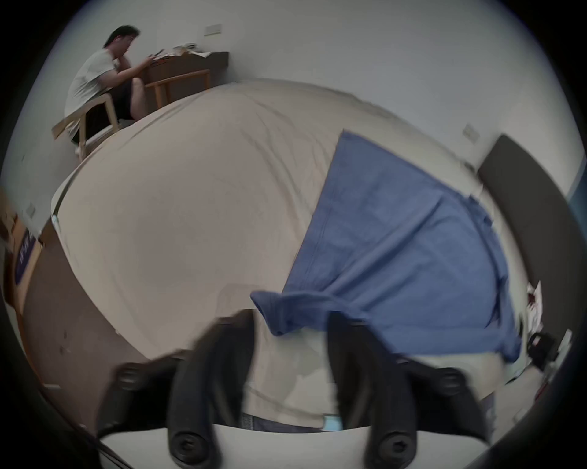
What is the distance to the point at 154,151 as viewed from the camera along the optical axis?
0.887 ft

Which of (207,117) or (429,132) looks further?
(429,132)

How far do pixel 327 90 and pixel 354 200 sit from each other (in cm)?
119.8

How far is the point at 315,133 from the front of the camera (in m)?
0.403

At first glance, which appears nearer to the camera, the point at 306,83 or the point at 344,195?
the point at 344,195

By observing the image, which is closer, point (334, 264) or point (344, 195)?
point (334, 264)

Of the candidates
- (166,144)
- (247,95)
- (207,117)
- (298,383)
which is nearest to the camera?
(298,383)

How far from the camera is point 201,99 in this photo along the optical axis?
1.688 ft

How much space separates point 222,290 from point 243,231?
7.4 centimetres

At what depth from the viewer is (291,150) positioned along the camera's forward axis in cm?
32.2

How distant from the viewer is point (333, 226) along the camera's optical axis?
0.228m

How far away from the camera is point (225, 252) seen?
186 mm

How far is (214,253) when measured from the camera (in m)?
0.183

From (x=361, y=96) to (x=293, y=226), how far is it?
128.4 cm

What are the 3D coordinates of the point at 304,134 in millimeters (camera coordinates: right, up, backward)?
(25, 249, -383)

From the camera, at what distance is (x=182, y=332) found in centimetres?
13.5

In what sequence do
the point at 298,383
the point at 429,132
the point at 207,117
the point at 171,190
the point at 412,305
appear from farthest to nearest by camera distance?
the point at 429,132, the point at 207,117, the point at 171,190, the point at 412,305, the point at 298,383

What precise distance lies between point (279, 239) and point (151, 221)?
0.591 feet

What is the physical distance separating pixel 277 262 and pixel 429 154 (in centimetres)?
94.3

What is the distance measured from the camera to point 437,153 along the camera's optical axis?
0.728 metres

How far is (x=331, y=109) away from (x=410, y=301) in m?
0.781

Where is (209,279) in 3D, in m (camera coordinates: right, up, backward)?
(-0.090, -0.047, -0.167)

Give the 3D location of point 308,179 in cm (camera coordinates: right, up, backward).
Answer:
(2.4, 9.1, -27.6)
